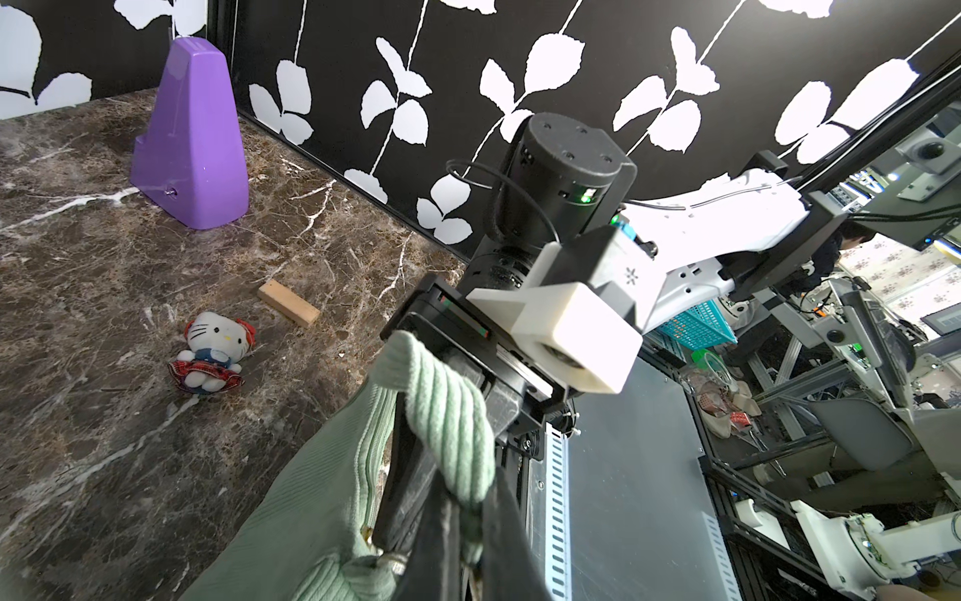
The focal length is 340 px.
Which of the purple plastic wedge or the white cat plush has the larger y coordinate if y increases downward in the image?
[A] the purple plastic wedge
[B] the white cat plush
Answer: B
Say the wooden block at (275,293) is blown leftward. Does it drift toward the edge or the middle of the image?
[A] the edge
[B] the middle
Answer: A
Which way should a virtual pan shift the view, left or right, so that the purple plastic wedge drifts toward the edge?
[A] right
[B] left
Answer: A
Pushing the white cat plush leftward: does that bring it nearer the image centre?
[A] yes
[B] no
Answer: B
